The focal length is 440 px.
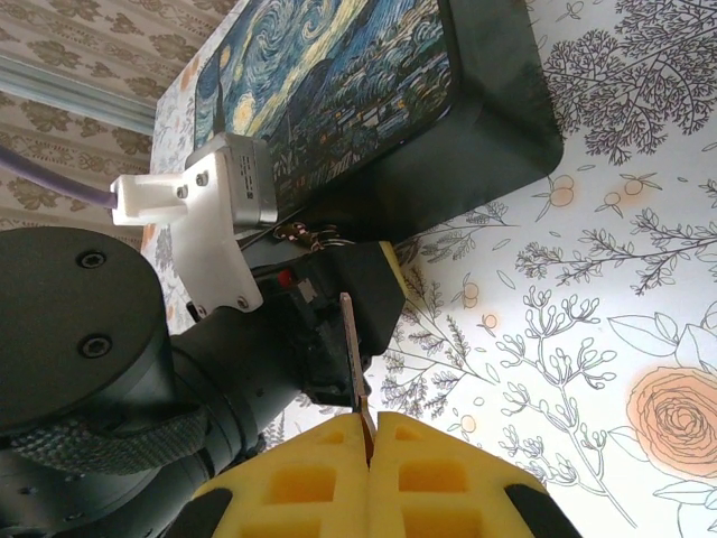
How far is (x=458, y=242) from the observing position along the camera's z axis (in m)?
0.25

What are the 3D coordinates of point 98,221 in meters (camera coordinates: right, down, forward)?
(-0.477, -0.085, 0.785)

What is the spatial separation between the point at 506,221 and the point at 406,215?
0.05 m

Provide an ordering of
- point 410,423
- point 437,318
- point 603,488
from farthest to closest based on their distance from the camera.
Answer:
point 437,318
point 603,488
point 410,423

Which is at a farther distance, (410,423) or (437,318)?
(437,318)

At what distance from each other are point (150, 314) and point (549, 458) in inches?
7.08

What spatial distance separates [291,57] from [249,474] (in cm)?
23.0

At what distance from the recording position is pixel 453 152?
0.17 m

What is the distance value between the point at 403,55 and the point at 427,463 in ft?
0.51

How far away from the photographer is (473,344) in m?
0.23

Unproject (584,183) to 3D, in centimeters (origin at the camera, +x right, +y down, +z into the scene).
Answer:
(10.2, -3.9, 19.9)

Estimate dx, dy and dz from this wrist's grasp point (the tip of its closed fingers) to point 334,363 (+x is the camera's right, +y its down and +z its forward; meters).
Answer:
(-0.013, 0.004, 0.091)

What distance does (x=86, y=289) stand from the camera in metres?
0.10

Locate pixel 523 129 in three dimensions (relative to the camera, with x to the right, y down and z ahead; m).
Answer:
(0.066, -0.057, 0.178)

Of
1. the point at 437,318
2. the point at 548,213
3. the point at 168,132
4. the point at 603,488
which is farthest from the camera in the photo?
the point at 168,132

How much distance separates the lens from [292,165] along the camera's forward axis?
0.23m

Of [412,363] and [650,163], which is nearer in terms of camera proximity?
[650,163]

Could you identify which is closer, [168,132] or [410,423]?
[410,423]

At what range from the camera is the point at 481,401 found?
225 mm

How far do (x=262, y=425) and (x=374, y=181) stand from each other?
114 mm

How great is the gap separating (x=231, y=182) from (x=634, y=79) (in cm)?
17.9

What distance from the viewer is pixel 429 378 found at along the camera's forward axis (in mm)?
252

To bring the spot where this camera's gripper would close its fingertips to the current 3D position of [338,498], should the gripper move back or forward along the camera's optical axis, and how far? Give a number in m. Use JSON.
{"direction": "back", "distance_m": 0.033}

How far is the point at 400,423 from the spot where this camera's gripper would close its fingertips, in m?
0.01

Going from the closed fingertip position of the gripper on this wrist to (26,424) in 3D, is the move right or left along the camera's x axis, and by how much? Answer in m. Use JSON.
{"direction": "left", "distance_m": 0.063}

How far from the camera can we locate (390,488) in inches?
2.47

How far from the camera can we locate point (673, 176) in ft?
0.57
